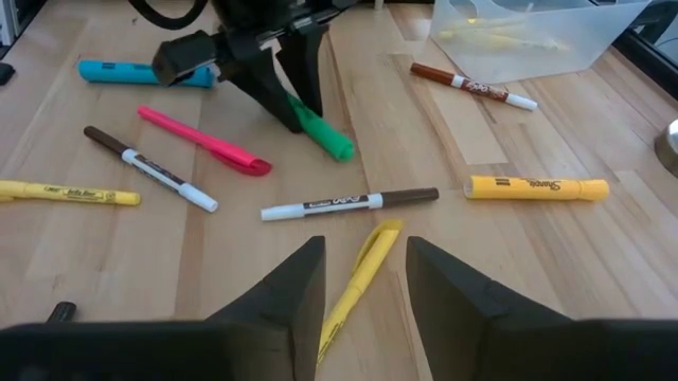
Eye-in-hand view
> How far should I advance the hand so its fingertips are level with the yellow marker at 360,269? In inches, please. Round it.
4 in
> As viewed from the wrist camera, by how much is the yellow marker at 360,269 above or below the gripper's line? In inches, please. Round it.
3 in down
